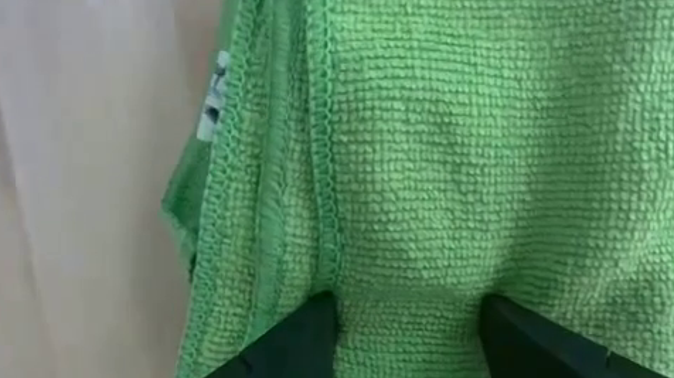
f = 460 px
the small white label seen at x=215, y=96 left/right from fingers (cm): 4 left
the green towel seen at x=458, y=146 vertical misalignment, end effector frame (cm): 4 up
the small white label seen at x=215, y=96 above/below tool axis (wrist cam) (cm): 5 up
